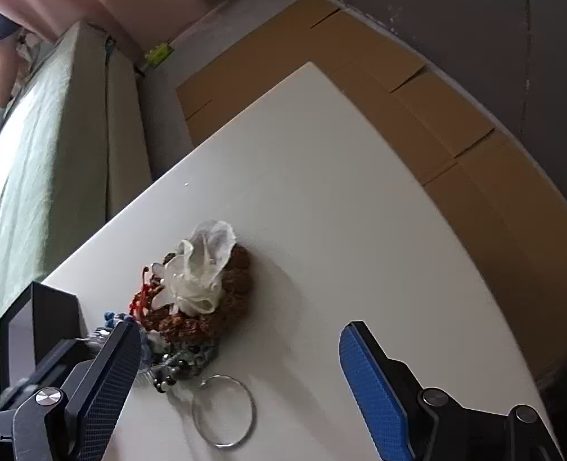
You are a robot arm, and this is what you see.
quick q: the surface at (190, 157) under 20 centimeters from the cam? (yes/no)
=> no
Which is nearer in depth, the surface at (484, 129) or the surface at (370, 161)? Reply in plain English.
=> Comparing the surface at (484, 129) with the surface at (370, 161), the nearer to the camera is the surface at (370, 161).
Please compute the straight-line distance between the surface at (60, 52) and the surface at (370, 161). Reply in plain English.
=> distance from the surface at (60, 52) to the surface at (370, 161) is roughly 134.0 centimeters
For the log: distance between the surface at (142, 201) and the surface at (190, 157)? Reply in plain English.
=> Measured point to point, the surface at (142, 201) and the surface at (190, 157) are 7.0 centimeters apart.
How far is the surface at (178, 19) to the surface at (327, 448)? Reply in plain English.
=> The Euclidean distance from the surface at (178, 19) to the surface at (327, 448) measures 167.5 centimeters.
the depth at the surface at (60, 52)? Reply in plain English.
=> The picture puts the surface at (60, 52) at a depth of 99.6 centimeters.
